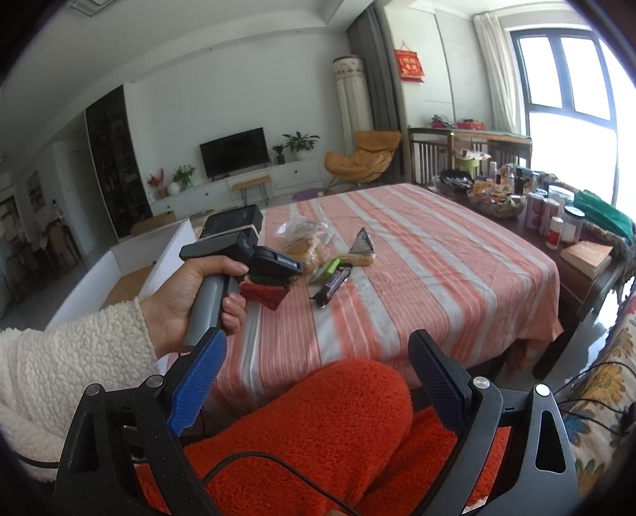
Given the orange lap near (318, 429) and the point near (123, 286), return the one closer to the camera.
The orange lap is in front.
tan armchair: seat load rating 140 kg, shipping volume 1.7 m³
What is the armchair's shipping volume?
1.7 m³
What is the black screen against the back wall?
Television
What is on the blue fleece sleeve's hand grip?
The fleece sleeve is cream white, not blue, and its hand is gripping a dark grey handheld device.
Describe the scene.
Someone in bright orange-red trousers sits in a bright living room, holding a dark handheld device, with black gripper jaws in the foreground. Before them is a table under a pink and white striped cloth with a few small items on it. A television, plants and a tan armchair are by the far wall, and a crowded side table stands near a window on the right.
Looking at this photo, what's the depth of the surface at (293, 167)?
Close to 113.7 inches.
